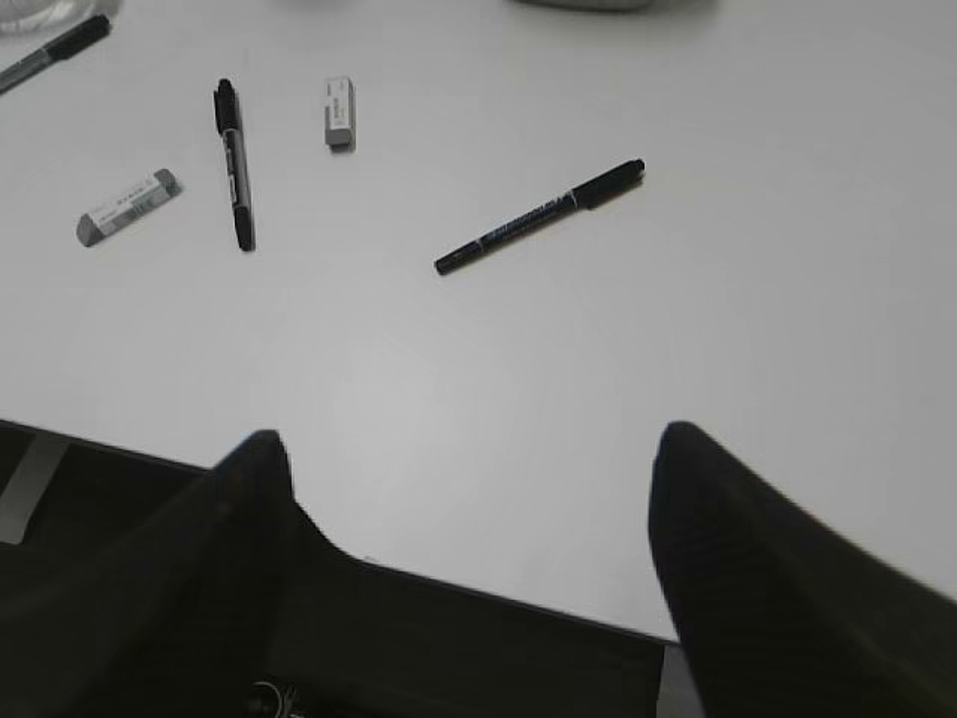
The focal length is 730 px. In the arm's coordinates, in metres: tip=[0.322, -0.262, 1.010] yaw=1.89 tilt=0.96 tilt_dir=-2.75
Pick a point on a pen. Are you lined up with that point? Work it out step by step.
Pen: at (539, 217)
Where the gripper would land, going straight down: (518, 655)
Gap right in the picture ≈ 0.023 m
Gap up in the picture ≈ 0.227 m
Picture right, in the arm's axes = (cos(yaw), sin(yaw)) = (cos(1.89), sin(1.89)) = (-0.314, 0.949)
Picture up, in the arm's axes = (-sin(yaw), cos(yaw)) = (-0.949, -0.314)
Move = gap right × picture right + gap up × picture up = 0.023 × (-0.314, 0.949) + 0.227 × (-0.949, -0.314) = (-0.223, -0.049) m
Target = tip + move = (0.322, -0.262) + (-0.223, -0.049) = (0.099, -0.311) m
Distance to move = √((-0.223)² + (-0.049)²) = 0.228 m
Lined up (within 0.02 m)? 0.228 ≥ 0.02, so no
